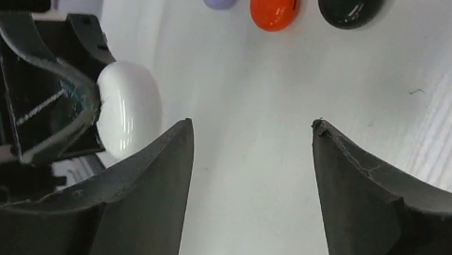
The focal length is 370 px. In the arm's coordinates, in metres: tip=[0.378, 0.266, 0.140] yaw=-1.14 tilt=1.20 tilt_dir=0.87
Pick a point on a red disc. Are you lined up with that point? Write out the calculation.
Red disc: pixel (275, 0)
Where the gripper would land if it went straight down: (398, 127)
Offset right in the image ~ -0.090 m
Offset up in the image ~ 0.103 m
Image right, in the arm's axes = (cos(yaw), sin(yaw)) = (cos(-1.14), sin(-1.14)) = (0.418, -0.909)
Image up, in the arm's axes = (-sin(yaw), cos(yaw)) = (0.909, 0.418)
Move = offset right * image right + offset up * image up = -0.090 * (0.418, -0.909) + 0.103 * (0.909, 0.418) = (0.056, 0.125) m
Goal = tip + move = (0.378, 0.266) + (0.056, 0.125) = (0.434, 0.391) m
Distance to move = sqrt(0.056**2 + 0.125**2) = 0.137 m
Lined up (within 0.02 m)? 0.137 >= 0.02, so no
